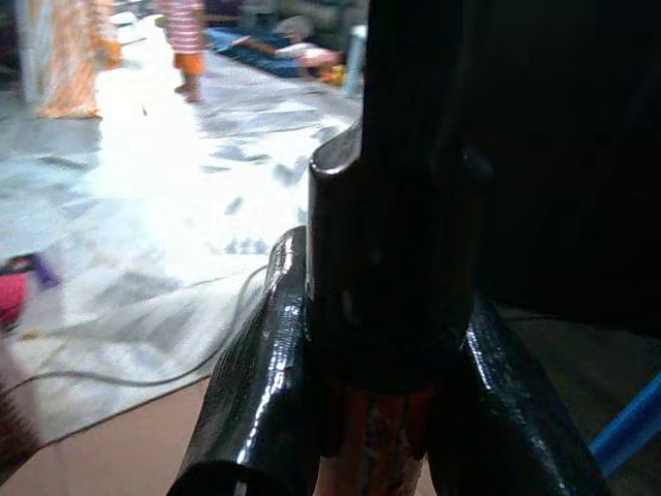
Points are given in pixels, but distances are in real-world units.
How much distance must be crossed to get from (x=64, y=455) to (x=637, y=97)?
1.430m

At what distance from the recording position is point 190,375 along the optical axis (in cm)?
100.3

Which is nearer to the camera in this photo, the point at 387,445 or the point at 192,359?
the point at 387,445

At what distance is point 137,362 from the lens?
3.333ft

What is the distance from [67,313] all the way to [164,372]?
1.123ft

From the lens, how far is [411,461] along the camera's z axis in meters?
0.070

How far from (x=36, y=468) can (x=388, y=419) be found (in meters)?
1.041

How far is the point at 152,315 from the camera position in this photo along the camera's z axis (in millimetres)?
1135

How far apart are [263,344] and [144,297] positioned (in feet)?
4.100

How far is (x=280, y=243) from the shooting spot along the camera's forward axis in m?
0.088

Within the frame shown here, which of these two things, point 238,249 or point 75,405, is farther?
point 238,249

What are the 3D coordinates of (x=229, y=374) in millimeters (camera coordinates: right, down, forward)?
(-14, 18, 59)

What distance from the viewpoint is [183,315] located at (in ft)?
3.762

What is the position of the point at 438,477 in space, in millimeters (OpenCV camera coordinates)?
(16, 34, 62)

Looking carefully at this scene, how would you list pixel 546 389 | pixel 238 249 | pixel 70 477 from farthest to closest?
1. pixel 238 249
2. pixel 70 477
3. pixel 546 389

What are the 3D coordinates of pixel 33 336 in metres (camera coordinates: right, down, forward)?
(-0.741, 0.224, 1.041)

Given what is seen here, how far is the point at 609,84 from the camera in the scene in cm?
92.0

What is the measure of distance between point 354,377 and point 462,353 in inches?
0.64

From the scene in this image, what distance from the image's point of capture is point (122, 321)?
3.635 feet

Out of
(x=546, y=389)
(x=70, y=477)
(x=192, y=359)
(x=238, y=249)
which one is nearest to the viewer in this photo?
(x=546, y=389)

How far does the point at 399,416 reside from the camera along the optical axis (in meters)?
0.063

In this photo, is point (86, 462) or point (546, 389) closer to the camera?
point (546, 389)

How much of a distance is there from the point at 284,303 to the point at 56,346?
3.905 feet
